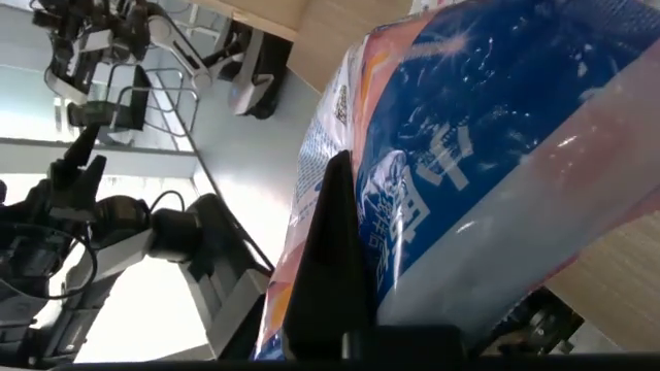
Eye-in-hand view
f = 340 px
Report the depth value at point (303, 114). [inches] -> 70.9
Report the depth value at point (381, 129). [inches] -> 3.0
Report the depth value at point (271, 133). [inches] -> 80.1
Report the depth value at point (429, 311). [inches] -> 2.5
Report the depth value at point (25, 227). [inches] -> 15.8
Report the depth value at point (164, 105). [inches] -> 130.1
